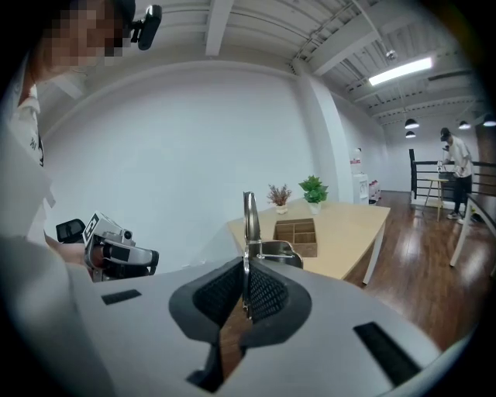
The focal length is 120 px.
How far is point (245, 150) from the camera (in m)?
1.15
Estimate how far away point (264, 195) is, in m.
1.27
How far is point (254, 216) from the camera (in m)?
0.12
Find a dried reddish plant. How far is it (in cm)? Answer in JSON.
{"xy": [277, 196], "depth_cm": 100.2}
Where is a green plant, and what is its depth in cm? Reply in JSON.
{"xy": [315, 193], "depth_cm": 77.0}
